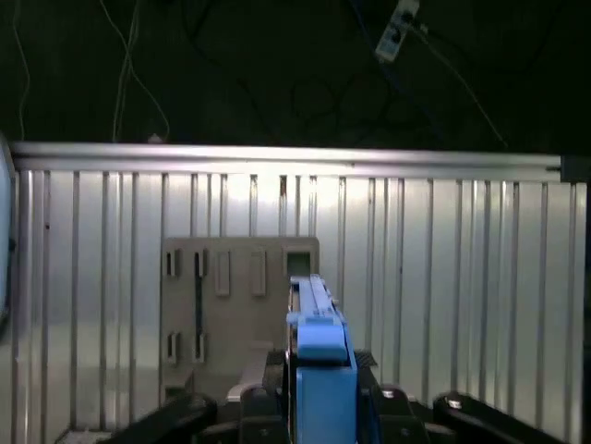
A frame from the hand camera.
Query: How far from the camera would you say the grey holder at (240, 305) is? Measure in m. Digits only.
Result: 0.49
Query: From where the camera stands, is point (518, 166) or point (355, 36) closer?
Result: point (518, 166)
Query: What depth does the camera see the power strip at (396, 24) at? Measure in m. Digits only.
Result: 1.33
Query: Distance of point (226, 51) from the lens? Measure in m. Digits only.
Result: 1.33
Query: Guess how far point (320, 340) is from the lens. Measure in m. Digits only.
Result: 0.13
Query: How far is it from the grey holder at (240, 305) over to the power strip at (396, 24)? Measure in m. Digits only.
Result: 1.27
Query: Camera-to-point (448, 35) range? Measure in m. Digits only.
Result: 1.33
